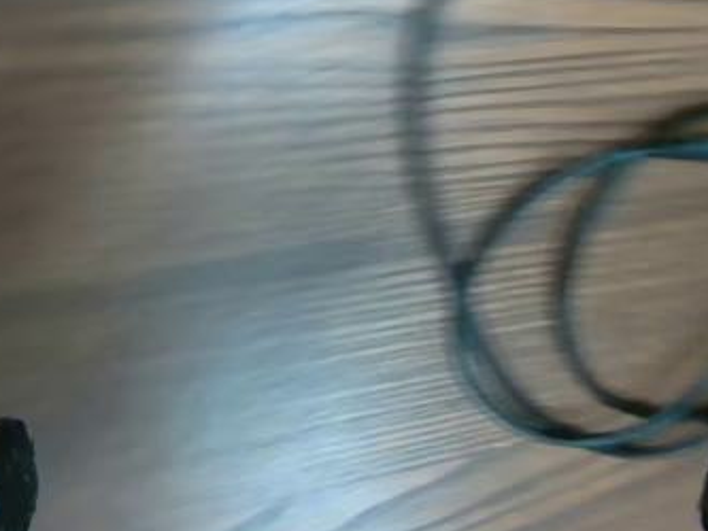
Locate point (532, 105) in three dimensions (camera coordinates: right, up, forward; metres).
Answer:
(0.056, 0.050, 0.212)

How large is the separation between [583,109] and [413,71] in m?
0.059

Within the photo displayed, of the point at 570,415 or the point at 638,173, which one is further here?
the point at 570,415

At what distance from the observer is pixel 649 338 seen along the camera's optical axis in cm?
25.7

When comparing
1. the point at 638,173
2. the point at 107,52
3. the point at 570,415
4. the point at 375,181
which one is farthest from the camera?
the point at 570,415

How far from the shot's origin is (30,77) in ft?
0.576

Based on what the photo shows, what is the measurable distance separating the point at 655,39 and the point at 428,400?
0.141 metres

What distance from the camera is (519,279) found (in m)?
0.233

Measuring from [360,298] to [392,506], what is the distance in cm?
8.4

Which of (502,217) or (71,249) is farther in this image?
(502,217)

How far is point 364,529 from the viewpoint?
10.03 inches

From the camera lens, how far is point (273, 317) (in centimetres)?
21.6

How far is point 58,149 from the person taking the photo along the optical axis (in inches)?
7.22

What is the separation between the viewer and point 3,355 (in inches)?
7.86

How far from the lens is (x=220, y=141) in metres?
0.193

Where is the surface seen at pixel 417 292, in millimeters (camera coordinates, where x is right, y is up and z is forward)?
(21, -8, 225)

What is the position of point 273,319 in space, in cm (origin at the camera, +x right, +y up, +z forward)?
(-2.5, -1.6, 21.6)

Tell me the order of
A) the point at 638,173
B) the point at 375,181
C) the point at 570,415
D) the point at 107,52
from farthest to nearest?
the point at 570,415 → the point at 638,173 → the point at 375,181 → the point at 107,52

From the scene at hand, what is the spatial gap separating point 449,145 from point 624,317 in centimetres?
9.8

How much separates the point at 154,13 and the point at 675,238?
7.41 inches

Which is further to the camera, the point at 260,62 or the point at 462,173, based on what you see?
the point at 462,173

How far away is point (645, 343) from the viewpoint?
0.843ft

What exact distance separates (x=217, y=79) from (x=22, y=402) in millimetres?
110
